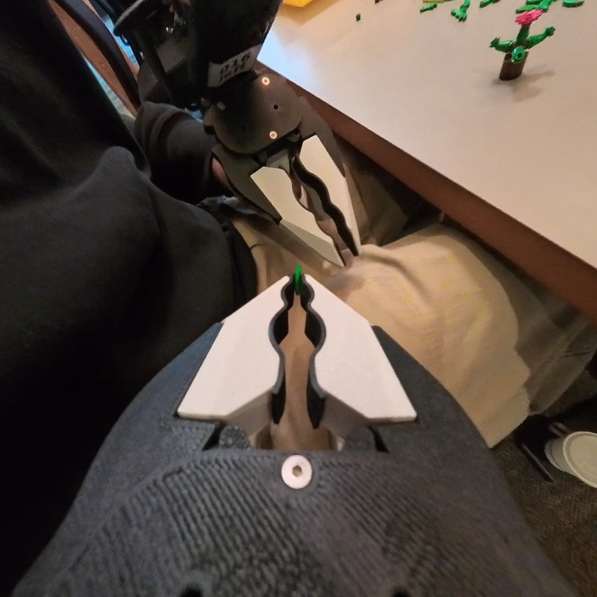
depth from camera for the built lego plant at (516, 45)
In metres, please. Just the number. 0.198
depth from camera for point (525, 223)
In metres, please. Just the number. 0.152
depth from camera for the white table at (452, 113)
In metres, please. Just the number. 0.215
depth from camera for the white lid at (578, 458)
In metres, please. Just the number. 0.460
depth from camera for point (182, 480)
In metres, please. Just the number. 0.048
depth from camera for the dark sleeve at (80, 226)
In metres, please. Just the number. 0.138
